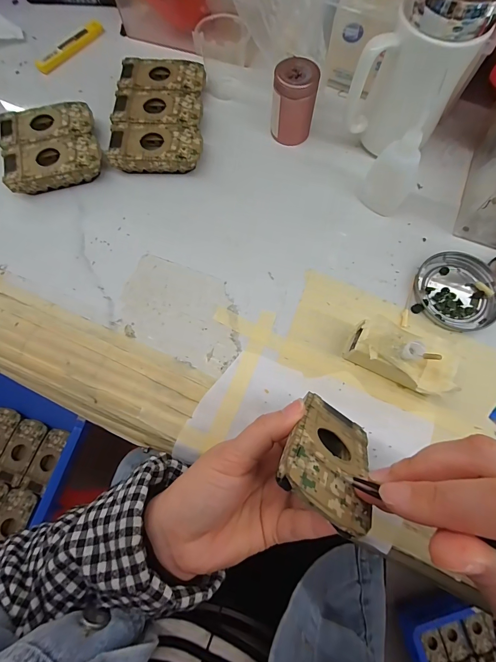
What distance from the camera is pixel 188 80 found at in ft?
1.21

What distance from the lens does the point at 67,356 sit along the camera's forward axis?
282 millimetres

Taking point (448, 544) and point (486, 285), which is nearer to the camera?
point (448, 544)

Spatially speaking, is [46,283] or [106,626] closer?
[106,626]

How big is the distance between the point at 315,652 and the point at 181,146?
46.9cm

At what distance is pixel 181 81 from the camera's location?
366mm

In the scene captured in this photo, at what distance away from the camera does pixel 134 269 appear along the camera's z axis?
1.040 feet

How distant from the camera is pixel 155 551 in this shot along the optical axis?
19.7 centimetres

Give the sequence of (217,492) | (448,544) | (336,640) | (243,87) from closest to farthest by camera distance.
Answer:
(448,544) < (217,492) < (336,640) < (243,87)

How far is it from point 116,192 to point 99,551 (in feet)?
1.07

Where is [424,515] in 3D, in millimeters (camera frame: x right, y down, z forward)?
(65, 69, 118)

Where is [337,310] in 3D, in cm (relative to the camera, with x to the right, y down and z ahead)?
(8.5, -2.0, 30.2)

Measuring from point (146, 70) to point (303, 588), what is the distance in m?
0.57

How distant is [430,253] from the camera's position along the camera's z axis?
0.32 metres

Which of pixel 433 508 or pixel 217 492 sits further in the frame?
pixel 217 492

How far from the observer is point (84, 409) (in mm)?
279

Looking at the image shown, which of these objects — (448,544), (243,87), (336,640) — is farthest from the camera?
(243,87)

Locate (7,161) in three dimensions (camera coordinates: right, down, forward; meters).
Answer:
(-0.248, -0.175, 0.328)

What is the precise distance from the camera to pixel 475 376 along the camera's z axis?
0.28 metres

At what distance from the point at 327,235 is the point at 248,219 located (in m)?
0.09

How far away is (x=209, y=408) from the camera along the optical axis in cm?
27.3

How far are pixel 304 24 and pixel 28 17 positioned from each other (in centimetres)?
38.1

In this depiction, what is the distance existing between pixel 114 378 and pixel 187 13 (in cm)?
45.9
